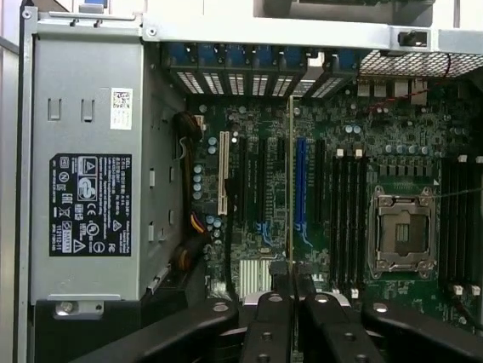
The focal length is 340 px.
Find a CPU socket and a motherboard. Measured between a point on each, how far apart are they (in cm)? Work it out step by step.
CPU socket: pixel (401, 226), depth ≈ 36.6 cm
Motherboard: pixel (361, 175), depth ≈ 36.3 cm
Offset in the image plane ≈ 7.2 cm
Depth offset = 36.6 - 36.3 = 0.3 cm
Distance = √(offset in the image plane² + depth offset²) = √(7.2² + 0.3²) = 7.2 cm
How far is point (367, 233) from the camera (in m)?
0.365
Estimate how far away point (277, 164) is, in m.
0.360
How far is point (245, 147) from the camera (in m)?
0.349
